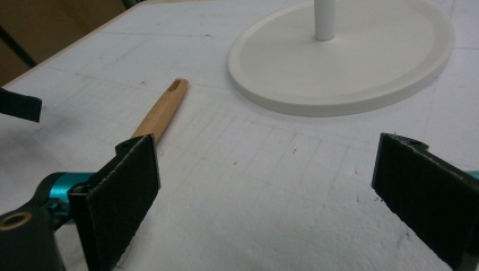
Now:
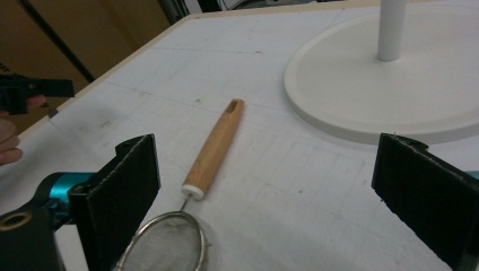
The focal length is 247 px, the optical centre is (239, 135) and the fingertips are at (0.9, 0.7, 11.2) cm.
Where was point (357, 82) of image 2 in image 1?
[295, 60]
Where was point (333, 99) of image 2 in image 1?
[273, 76]
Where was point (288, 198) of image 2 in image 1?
[222, 170]
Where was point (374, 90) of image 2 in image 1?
[310, 67]
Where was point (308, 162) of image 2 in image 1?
[245, 135]
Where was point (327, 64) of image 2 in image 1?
[269, 45]
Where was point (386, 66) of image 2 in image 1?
[323, 45]
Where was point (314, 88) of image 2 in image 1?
[256, 67]
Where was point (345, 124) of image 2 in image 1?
[281, 98]
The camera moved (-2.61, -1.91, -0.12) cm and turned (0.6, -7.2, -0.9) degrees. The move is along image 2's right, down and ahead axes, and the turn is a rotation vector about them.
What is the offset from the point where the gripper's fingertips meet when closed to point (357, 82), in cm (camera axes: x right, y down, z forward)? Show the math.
In image 1: (295, 60)
Lens distortion: small
With the camera's turn undone = (295, 60) rotated by (-0.6, 7.2, 0.9) degrees = (330, 61)
Disparity in x = 330 - 357 = -27 px
Pixels from centre = 330 - 239 = 91 px
Depth = (focal length * move right - pixels from centre * move ahead) / disparity = (247 * (-2.61) - 91 * (-0.12)) / (-27) = (-644.67 - (-10.92)) / (-27) = -633.75 / (-27) = 23.5 cm
Right of the camera: about 11.4 cm
Down from the camera: about -5.0 cm
Offset = (right, down, depth) - fingertips = (11.4, -5.0, 23.5) - (0.9, 0.7, 11.2) = (10.5, -5.7, 12.3) cm
Would the fingertips close on that exact spot? no
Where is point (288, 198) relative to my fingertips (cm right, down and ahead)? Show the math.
In image 1: (222, 170)
Lens distortion: small
With the camera's turn undone = (222, 170) rotated by (-0.6, 7.2, 0.9) degrees = (253, 173)
Disparity in x = 253 - 288 = -35 px
Pixels from centre = 253 - 239 = 14 px
Depth = (focal length * move right - pixels from centre * move ahead) / disparity = (247 * (-2.61) - 14 * (-0.12)) / (-35) = (-644.67 - (-1.68)) / (-35) = -642.99 / (-35) = 18.4 cm
Right of the camera = (x - centre x) * depth / focal length = (288 - 239) * 18.4 / 247 = 3.7 cm
Down from the camera = (y - centre y) * depth / focal length = (198 - 135) * 18.4 / 247 = 4.7 cm
Offset = (right, down, depth) - fingertips = (3.7, 4.7, 18.4) - (0.9, 0.7, 11.2) = (2.8, 4.0, 7.2) cm
Would the fingertips close on that exact spot? no
